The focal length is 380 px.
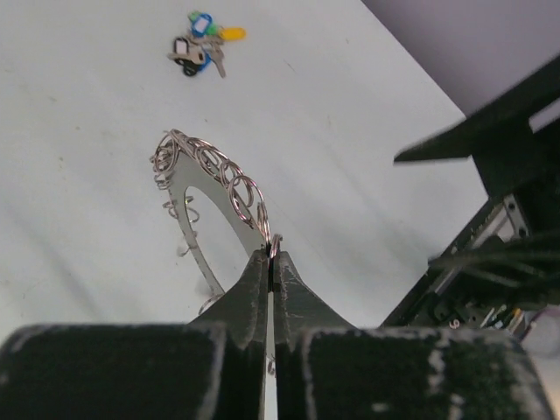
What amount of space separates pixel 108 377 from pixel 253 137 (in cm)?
53.8

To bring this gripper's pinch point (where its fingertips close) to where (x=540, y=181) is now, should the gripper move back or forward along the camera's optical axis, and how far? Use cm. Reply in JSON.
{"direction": "forward", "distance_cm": 11.3}

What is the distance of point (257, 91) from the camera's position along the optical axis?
1.922ft

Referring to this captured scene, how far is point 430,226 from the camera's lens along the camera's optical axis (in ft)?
1.975

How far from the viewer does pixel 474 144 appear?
0.274 m

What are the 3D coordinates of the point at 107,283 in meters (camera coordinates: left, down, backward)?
(0.199, 0.085, -0.430)

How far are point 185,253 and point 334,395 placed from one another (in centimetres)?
45.4

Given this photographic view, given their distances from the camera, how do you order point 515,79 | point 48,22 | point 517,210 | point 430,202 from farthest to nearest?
point 515,79 → point 430,202 → point 48,22 → point 517,210

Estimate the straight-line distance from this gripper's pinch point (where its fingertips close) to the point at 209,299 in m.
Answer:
0.333

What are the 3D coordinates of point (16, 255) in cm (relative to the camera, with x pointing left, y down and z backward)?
(29.2, 5.0, -41.0)

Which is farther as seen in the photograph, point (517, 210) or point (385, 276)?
point (385, 276)

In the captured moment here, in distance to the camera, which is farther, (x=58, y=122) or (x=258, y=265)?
(x=58, y=122)

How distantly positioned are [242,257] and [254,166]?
0.134 meters

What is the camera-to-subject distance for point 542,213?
267 mm

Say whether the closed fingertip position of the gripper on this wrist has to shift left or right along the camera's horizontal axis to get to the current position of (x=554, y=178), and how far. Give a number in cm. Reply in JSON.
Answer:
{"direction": "right", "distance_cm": 18.5}

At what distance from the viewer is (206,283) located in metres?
0.463

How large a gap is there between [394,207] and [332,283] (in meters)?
0.167

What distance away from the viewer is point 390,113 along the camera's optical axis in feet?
2.156

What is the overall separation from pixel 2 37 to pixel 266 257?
0.565 m

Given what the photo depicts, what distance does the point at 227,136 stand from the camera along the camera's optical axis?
54.3 centimetres

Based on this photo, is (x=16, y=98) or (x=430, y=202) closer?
(x=16, y=98)

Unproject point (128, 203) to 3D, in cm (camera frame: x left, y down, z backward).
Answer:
(19.0, -0.8, -46.8)

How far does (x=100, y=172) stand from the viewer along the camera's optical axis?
0.470 metres

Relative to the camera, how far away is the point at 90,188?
1.506ft

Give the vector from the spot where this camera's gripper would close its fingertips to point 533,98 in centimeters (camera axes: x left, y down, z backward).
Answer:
(-16.2, -8.9, -8.7)

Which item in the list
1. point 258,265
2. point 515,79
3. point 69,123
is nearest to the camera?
point 258,265

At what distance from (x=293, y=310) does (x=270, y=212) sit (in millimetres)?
438
